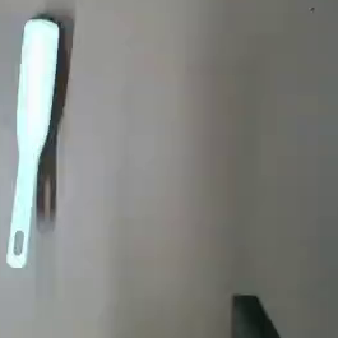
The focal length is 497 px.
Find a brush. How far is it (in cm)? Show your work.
Position in the image: (30, 137)
Opposite edges: (22, 267), (42, 18)
Size in pixels = sqrt((42 - 22)^2 + (267 - 18)^2) = 250 px
Physical size ≈ 27.8 cm
Depth = focal length * physical size / size in pixels = 497 * 27.8 / 250 = 55.3 cm
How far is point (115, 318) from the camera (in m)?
0.653
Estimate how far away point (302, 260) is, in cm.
63.4
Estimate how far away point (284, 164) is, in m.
0.614
